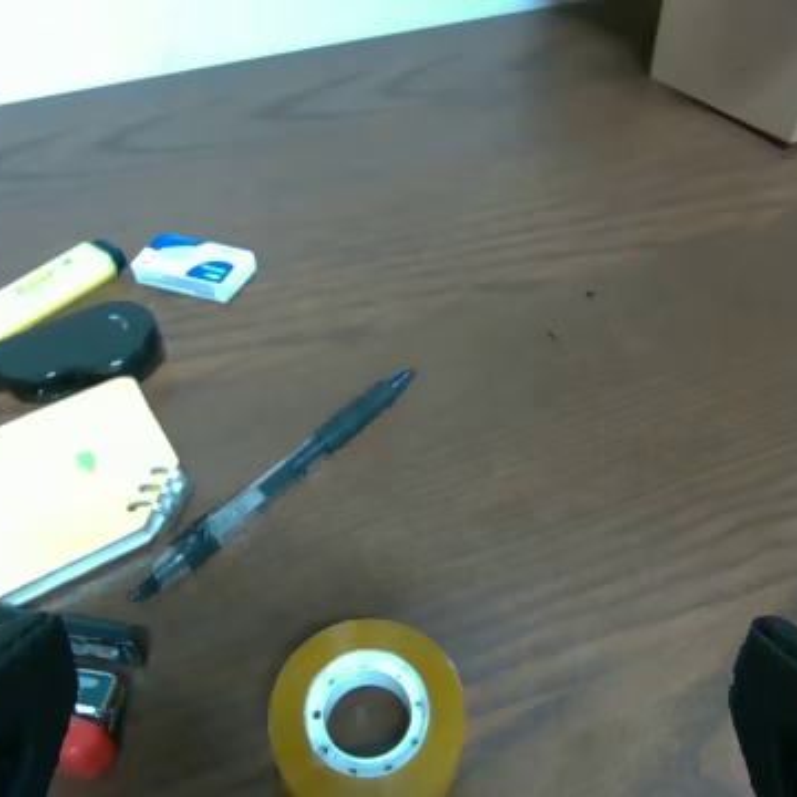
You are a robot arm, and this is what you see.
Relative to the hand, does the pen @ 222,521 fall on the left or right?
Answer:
Should be left.
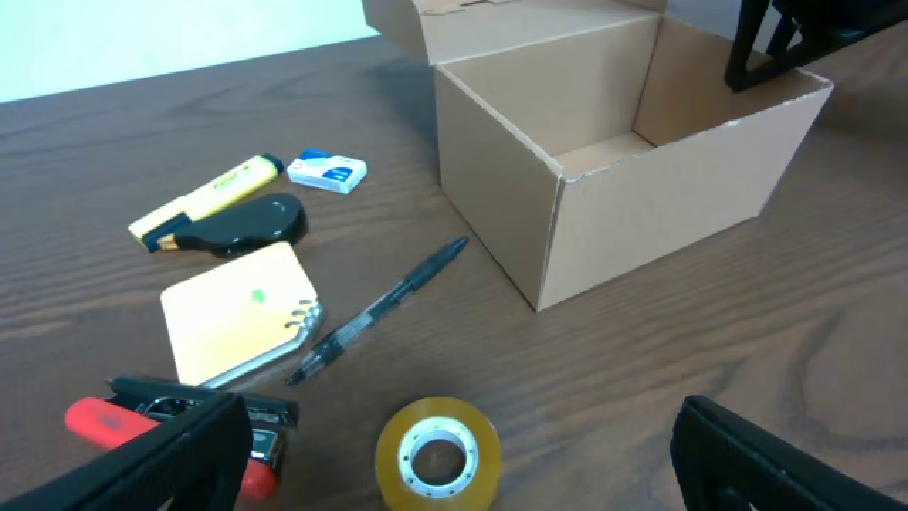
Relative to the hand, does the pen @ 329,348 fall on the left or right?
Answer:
Should be left.
